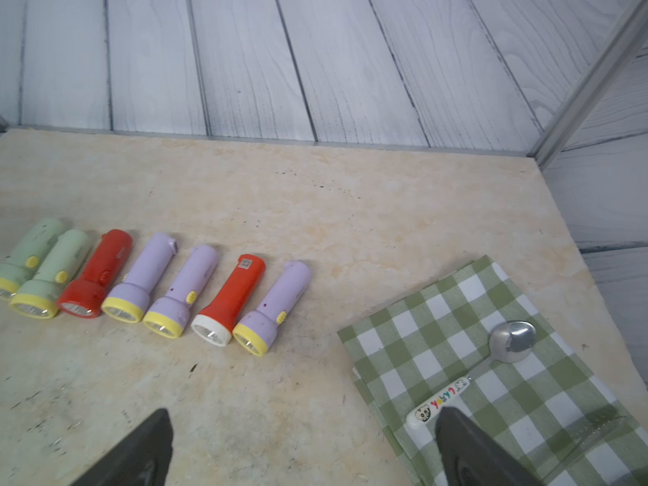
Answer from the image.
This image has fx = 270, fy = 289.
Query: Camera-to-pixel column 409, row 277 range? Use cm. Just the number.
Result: 37.8
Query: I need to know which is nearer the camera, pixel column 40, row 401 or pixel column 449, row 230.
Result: pixel column 40, row 401
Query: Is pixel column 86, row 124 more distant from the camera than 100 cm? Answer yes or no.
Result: No
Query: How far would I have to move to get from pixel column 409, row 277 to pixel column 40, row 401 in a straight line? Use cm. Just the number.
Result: 46.5
